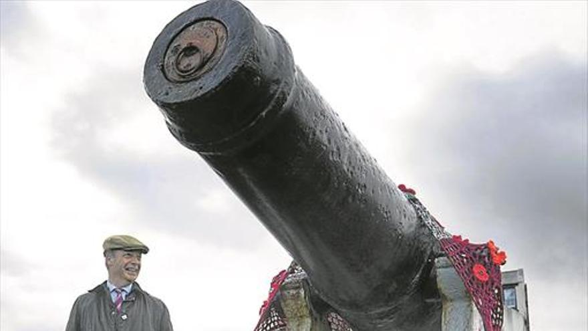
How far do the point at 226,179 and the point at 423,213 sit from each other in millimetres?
1870

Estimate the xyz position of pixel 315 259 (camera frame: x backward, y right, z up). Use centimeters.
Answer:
(-436, 11, -46)

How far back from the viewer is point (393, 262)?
464 centimetres

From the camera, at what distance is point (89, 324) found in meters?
6.49

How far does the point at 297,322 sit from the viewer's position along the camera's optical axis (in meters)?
5.51

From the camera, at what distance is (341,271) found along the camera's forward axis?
175 inches

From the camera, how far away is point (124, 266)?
650 centimetres

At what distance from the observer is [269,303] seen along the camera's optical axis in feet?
18.6

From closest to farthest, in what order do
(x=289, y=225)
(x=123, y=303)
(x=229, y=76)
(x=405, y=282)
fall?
1. (x=229, y=76)
2. (x=289, y=225)
3. (x=405, y=282)
4. (x=123, y=303)

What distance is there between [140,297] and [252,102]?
367 cm

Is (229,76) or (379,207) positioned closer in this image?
(229,76)

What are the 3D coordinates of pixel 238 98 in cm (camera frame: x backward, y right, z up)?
(-325, -20, 25)

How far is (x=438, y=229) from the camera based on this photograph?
5340 millimetres

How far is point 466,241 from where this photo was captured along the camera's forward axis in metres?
5.28

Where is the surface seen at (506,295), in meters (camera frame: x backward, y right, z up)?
(-5.98, 1.44, -0.88)

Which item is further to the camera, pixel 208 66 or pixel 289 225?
pixel 289 225

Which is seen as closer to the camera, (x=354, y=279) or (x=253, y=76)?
(x=253, y=76)

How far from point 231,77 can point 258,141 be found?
1.17ft

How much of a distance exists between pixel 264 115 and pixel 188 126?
0.97 ft

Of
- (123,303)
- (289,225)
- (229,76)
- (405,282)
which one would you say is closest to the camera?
(229,76)

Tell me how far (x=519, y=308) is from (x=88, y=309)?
313cm

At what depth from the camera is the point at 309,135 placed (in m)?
3.62

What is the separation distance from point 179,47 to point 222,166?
20.3 inches
